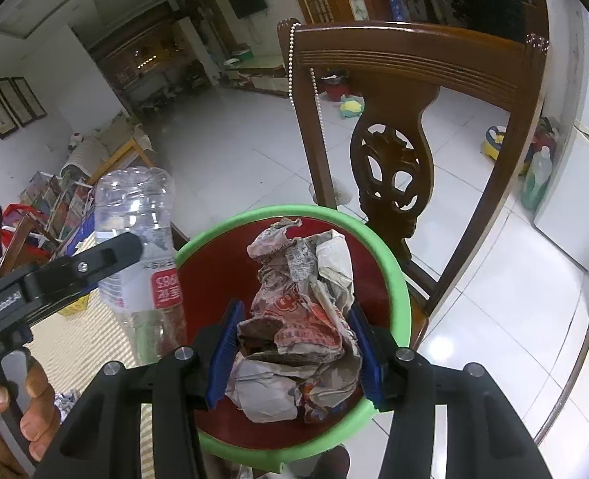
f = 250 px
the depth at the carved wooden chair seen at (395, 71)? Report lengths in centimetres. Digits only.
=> 26
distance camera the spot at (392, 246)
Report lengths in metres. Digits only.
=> 0.50
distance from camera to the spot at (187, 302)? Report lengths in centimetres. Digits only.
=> 27
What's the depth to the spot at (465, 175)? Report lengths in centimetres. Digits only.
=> 118
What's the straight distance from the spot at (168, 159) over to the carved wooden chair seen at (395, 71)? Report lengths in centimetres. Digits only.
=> 281
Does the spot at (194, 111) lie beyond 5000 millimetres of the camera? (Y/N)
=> N.
